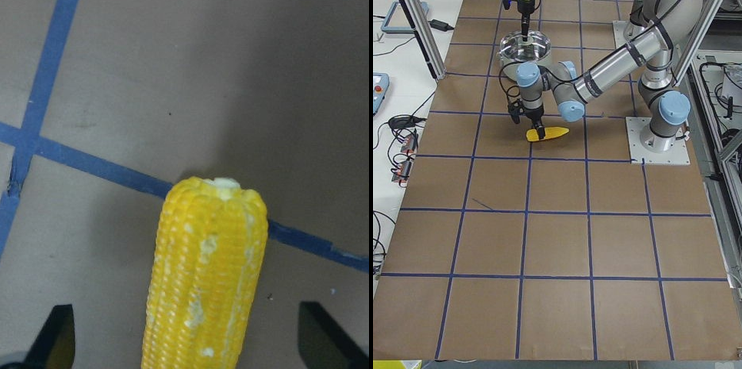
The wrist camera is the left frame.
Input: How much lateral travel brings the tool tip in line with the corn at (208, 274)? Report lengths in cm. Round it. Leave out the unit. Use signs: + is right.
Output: 1
